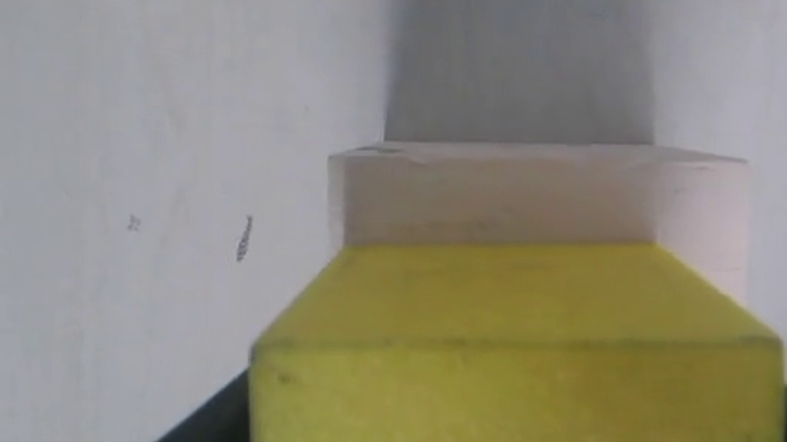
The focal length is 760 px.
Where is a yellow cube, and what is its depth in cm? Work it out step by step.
Position in the image: (490, 421)
Endpoints: (253, 421), (783, 421)
Apparent span = 783 - 253 = 530 px
Physical span ≈ 5.9 cm
Distance from the camera = focal length * physical span / apparent span = 760 * 5.9 / 530 = 8.5 cm
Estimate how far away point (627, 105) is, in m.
0.224
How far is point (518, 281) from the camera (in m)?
0.112
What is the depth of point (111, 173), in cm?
22.4
